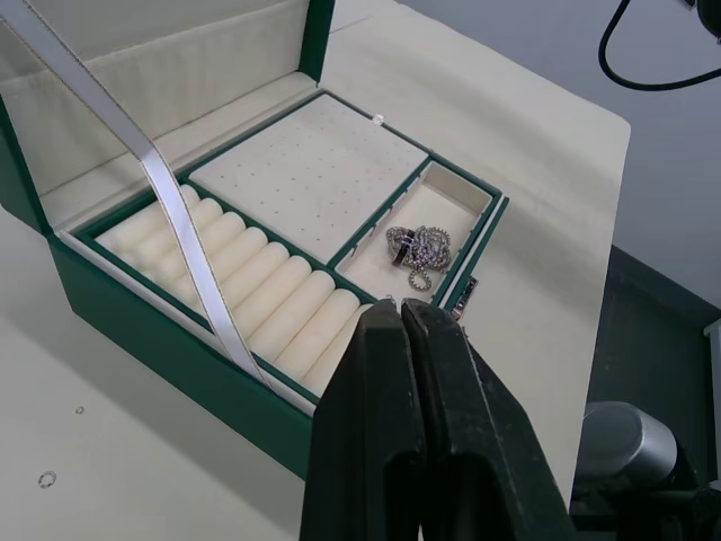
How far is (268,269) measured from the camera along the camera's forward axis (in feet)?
0.716

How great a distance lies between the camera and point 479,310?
12.56 inches

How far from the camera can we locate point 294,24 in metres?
0.316

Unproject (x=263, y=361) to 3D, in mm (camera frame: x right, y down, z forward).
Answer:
(-41, 38, 183)

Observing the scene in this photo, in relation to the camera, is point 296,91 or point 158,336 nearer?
point 158,336

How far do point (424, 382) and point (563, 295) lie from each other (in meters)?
0.326

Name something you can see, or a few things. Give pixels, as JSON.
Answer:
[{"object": "pale ribbon strap", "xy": [169, 210]}]

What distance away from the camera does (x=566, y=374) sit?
0.305m

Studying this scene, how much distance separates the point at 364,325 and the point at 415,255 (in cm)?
19.2

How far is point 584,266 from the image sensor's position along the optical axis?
0.385 meters

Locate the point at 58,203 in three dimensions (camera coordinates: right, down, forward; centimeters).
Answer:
(-13.9, -3.1, 19.8)

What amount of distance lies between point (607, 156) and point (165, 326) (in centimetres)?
54.5

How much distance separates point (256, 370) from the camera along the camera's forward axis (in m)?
0.178

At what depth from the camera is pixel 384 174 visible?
0.973 feet

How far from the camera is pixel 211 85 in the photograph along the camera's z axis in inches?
10.72

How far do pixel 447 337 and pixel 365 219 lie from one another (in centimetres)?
19.4

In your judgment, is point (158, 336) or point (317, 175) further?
point (317, 175)

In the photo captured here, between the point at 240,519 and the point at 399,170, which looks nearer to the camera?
the point at 240,519
